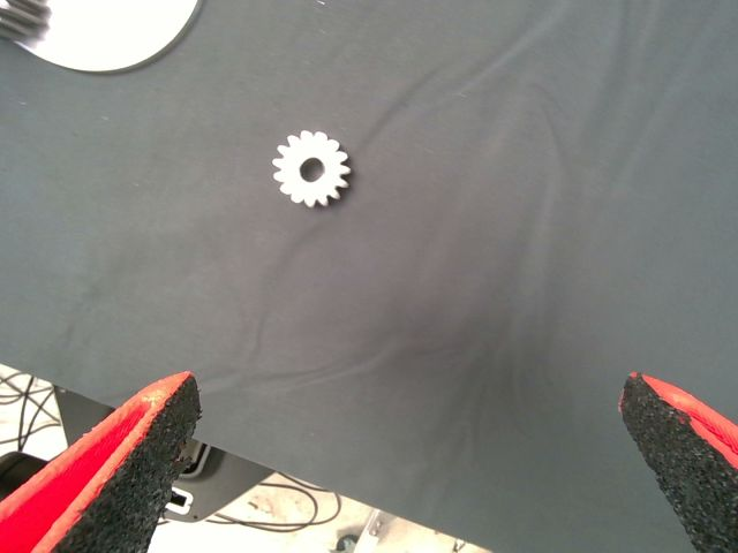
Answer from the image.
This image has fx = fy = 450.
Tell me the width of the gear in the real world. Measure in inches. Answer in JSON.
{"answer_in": 1.5}
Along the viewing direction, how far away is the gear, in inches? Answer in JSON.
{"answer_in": 10.3}
